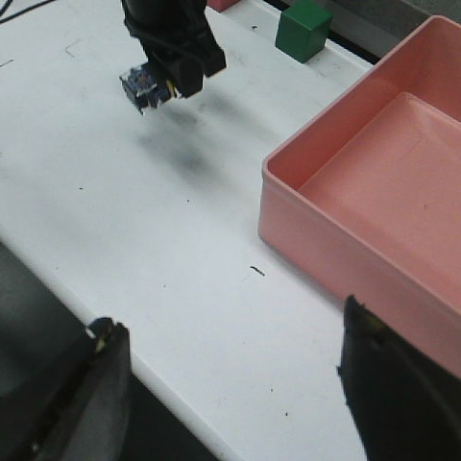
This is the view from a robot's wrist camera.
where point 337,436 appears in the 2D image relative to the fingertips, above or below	below
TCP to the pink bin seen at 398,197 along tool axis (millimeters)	379
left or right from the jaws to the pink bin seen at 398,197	right
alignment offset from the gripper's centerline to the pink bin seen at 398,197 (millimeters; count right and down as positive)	[177, 83]
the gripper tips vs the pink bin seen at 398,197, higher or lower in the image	lower
